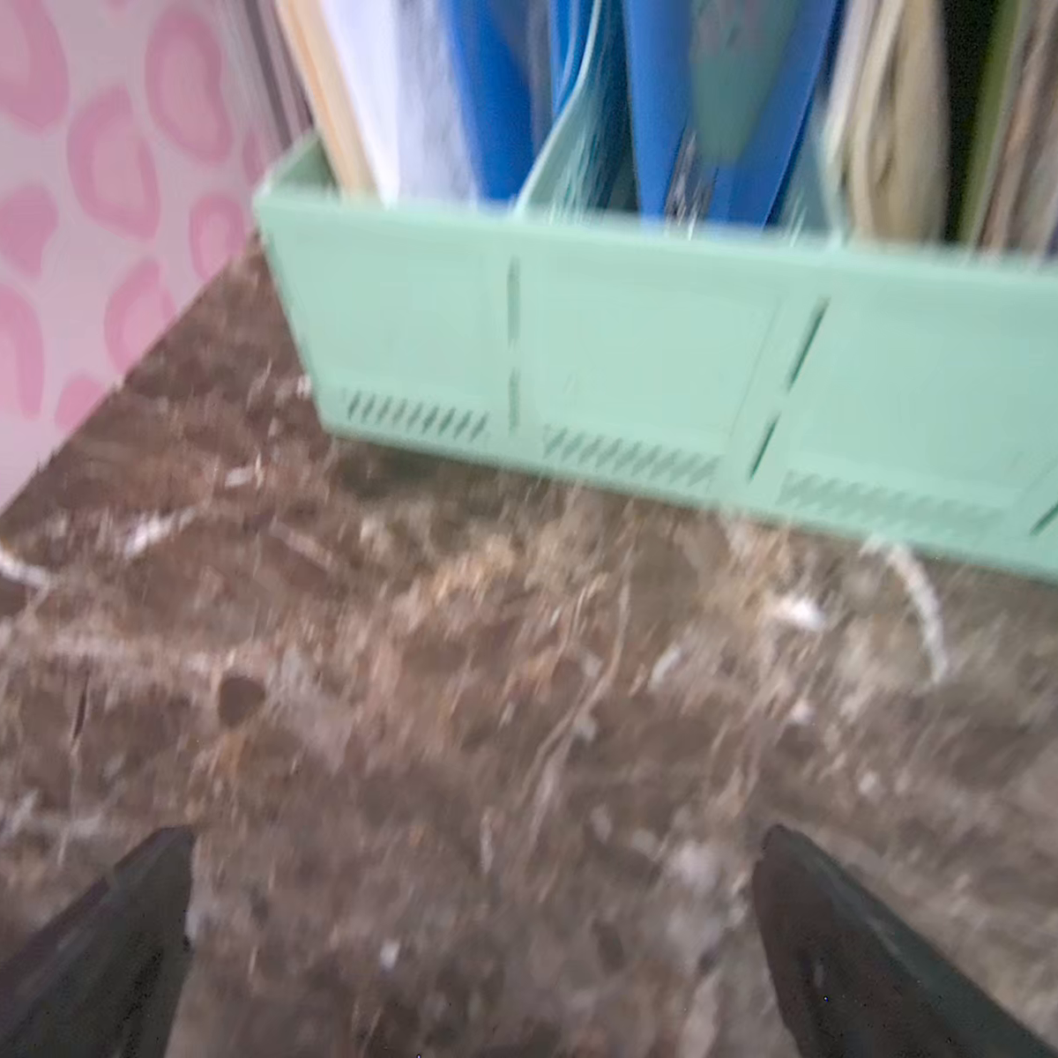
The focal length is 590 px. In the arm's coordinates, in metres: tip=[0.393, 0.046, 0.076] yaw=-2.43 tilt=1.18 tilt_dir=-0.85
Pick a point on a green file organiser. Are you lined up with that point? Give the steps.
Green file organiser: at (792, 384)
Spot straight below the gripper: (480, 933)
Gap right in the picture ≈ 0.090 m
Gap up in the picture ≈ 0.117 m
Picture right, in the arm's axes = (cos(yaw), sin(yaw)) = (cos(-2.43), sin(-2.43)) = (-0.757, -0.653)
Picture up, in the arm's axes = (-sin(yaw), cos(yaw)) = (0.653, -0.757)
Move = gap right · picture right + gap up · picture up = 0.090 · (-0.757, -0.653) + 0.117 · (0.653, -0.757) = (0.008, -0.147) m
Goal = tip + move = (0.393, 0.046) + (0.008, -0.147) = (0.401, -0.101) m
Length of the move = √(0.008² + (-0.147)²) = 0.147 m
Lined up (within 0.02 m)? 0.147 ≥ 0.02, so no
